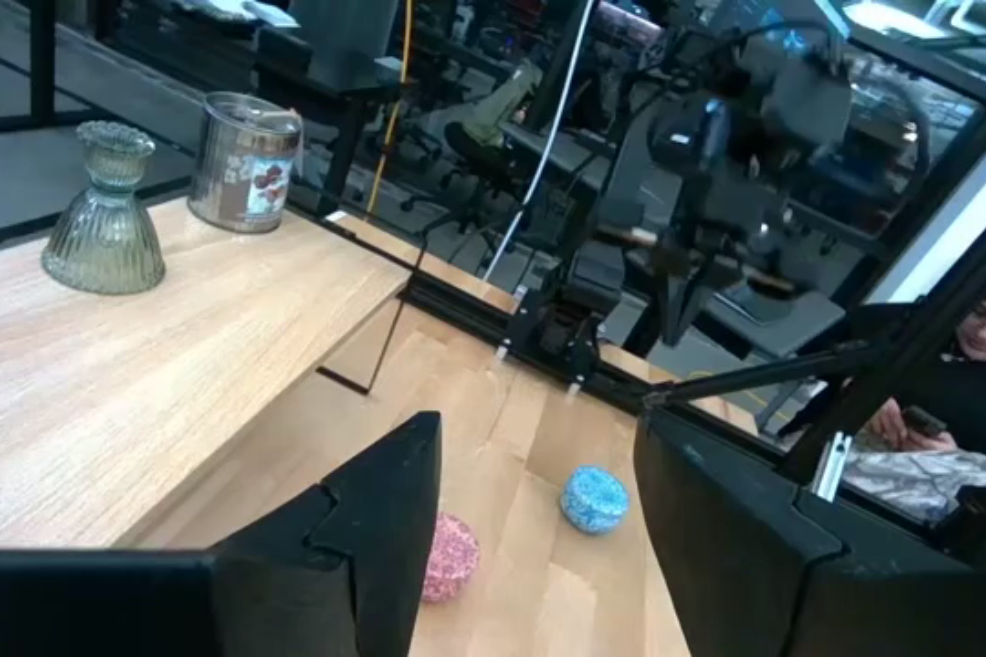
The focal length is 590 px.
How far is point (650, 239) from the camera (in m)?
0.49
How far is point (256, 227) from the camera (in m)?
0.49
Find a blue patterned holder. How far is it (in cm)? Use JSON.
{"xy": [596, 502], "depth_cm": 55.7}
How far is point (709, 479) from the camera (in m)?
0.08
